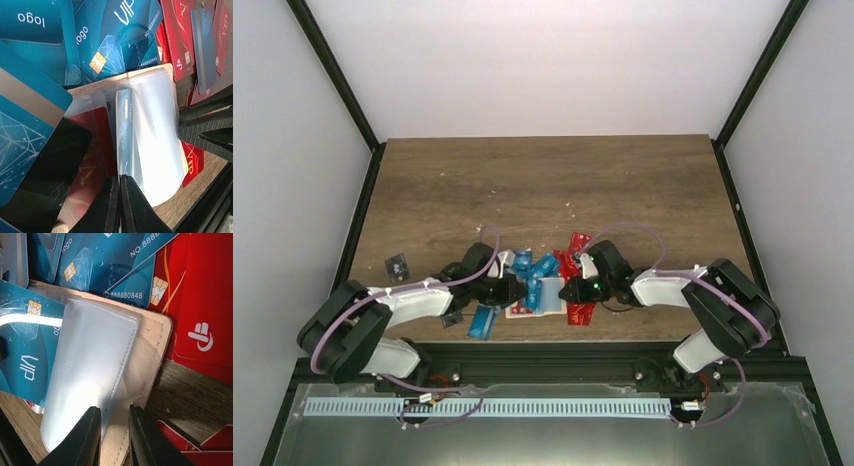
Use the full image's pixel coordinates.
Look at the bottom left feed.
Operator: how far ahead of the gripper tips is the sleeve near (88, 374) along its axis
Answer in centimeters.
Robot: I'd say 1.6 centimeters.
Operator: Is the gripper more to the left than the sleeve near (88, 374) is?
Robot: nope
